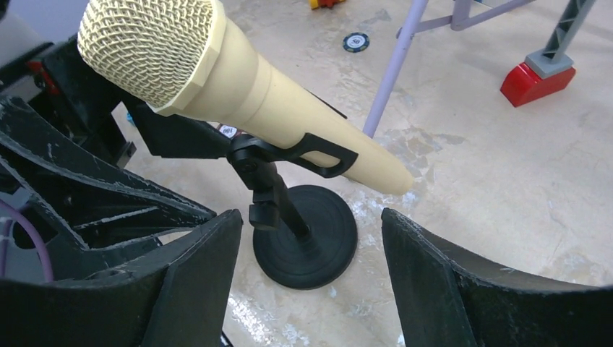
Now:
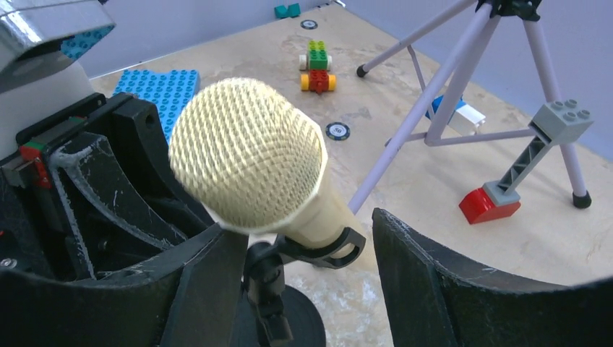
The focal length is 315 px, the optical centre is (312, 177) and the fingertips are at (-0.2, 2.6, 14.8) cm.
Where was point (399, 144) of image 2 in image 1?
[411, 31]
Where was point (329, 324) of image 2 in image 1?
[373, 229]
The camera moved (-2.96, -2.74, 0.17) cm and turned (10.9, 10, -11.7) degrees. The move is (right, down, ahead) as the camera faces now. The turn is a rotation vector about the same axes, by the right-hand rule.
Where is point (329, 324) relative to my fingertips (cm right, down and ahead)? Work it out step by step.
Same point in image 1: (373, 229)
Lens distortion: small
With the camera's turn undone = (373, 229) rotated by (-10.9, -10, 11.7) degrees = (301, 298)
Disparity in x = 301 - 329 = -28 px
Pixels from centre = 301 - 312 = -11 px
Depth = (focal length · move right - pixels from centre · move ahead) / disparity = (315 · (-2.96) - (-11) · 0.17) / (-28) = (-932.4 - (-1.87)) / (-28) = -930.53 / (-28) = 33.2 cm
Right of the camera ≈ 1.9 cm
Down from the camera ≈ 15.6 cm
Offset = (right, down, depth) - fingertips = (1.9, 15.6, 33.2) - (-0.2, 2.6, 14.8) = (2.1, 13.0, 18.4) cm
Is that point where the fingertips would close? no
